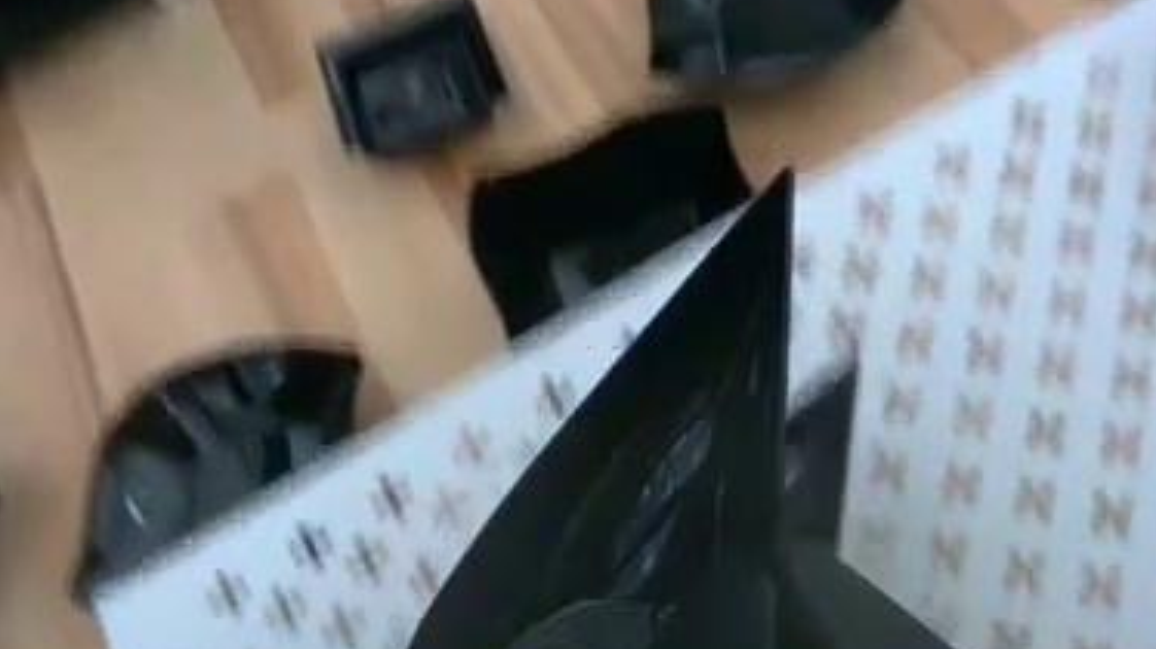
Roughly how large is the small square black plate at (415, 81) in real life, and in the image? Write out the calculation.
Real size ≈ 6.1 cm
Opposite edges: (334, 111), (490, 50)
Apparent size = √((490 - 334)² + (111 - 50)²) = 168 px
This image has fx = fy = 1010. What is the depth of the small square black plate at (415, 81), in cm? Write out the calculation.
Distance = focal length × real size / apparent size = 1010 × 6.1 / 168 = 36.7 cm
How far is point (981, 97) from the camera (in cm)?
18.3
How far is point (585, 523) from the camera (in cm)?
11.4
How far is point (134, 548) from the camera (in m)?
0.301
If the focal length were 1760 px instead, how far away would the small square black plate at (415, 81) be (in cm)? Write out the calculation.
Distance = focal length × real size / apparent size = 1760 × 6.1 / 168 = 63.9 cm
